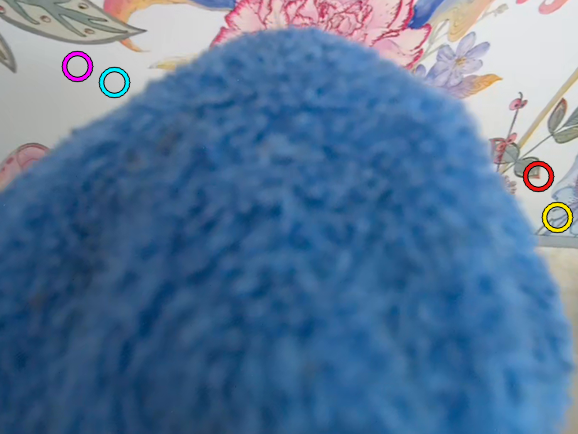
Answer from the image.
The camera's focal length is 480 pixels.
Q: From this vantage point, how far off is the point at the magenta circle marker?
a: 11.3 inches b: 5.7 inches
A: a
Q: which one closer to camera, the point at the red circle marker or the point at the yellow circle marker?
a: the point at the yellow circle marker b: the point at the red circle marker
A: b
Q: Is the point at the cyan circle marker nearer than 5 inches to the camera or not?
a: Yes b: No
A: b
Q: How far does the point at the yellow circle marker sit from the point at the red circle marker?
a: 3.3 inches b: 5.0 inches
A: b
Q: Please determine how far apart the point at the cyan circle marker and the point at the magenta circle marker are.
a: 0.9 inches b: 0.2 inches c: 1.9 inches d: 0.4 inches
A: a
